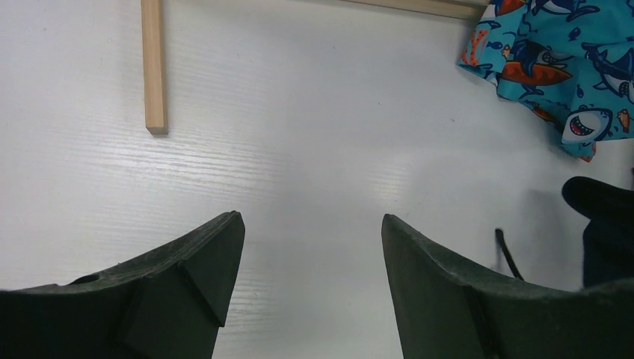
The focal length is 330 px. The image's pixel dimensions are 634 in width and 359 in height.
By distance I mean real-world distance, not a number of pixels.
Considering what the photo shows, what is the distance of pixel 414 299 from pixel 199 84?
0.24 metres

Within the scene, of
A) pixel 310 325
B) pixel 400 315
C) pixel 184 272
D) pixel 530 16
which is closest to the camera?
pixel 184 272

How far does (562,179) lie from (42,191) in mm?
532

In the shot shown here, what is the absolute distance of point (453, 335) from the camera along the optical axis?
66mm

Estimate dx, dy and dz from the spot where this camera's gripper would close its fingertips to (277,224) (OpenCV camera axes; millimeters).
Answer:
(-33, 18, 128)

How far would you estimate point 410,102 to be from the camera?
0.33 metres

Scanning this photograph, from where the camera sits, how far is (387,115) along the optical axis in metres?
0.32

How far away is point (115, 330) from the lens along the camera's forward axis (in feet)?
0.20

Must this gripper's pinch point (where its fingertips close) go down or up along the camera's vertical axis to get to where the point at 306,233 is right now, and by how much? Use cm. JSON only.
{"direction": "down", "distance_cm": 2.8}

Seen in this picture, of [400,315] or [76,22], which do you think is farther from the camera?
[76,22]

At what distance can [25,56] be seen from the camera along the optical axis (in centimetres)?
22.5

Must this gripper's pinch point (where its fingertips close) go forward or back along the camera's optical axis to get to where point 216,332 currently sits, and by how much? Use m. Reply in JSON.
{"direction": "back", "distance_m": 0.034}

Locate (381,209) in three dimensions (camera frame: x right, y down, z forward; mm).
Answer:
(58, 25, 314)

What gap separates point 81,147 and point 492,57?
382 mm

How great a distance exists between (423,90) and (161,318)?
12.94 inches

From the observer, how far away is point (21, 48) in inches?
8.83

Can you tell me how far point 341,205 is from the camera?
300 millimetres

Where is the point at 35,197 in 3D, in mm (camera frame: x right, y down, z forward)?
(-197, 9, 221)

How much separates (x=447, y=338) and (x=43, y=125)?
0.28m

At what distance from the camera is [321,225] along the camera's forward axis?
292 millimetres

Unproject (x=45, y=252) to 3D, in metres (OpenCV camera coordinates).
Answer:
(-0.190, 0.048, 0.221)

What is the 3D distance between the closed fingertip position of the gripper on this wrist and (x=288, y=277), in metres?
0.14

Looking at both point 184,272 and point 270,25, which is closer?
point 184,272

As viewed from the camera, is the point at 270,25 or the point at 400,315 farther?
the point at 270,25

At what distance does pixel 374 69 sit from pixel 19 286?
330mm

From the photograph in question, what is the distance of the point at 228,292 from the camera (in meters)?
0.13

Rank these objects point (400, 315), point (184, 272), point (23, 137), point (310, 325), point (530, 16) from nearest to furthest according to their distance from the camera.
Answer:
point (184, 272)
point (400, 315)
point (23, 137)
point (310, 325)
point (530, 16)
